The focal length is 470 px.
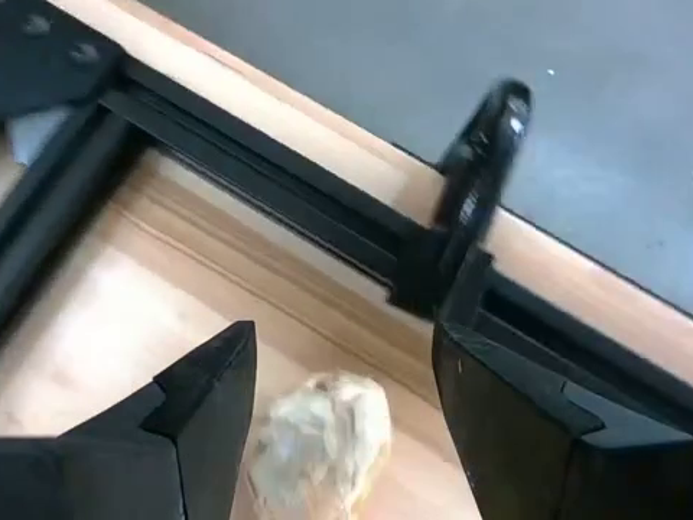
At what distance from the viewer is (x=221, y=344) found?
90mm

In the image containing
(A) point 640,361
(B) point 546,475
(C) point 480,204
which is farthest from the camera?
(A) point 640,361

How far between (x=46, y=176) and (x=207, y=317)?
0.07 meters

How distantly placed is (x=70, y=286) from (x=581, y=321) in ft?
0.58

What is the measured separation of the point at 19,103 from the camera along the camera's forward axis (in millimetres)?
149

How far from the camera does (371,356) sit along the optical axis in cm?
16.1

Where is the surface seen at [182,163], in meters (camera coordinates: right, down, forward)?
(-0.061, -0.036, 0.170)

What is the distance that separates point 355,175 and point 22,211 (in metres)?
0.11

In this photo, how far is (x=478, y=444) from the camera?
86 millimetres

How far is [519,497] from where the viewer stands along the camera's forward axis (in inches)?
2.88

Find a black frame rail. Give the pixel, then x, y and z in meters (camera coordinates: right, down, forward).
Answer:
(275, 159), at (-0.024, -0.034, 0.156)

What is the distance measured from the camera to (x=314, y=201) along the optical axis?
0.16m

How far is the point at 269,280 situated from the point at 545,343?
0.10m

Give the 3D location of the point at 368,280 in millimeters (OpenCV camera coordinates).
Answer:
(7, 7, 165)

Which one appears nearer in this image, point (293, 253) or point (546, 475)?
point (546, 475)

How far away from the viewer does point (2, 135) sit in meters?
0.16

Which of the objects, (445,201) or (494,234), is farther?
(494,234)

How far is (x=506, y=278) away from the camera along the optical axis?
6.15 inches
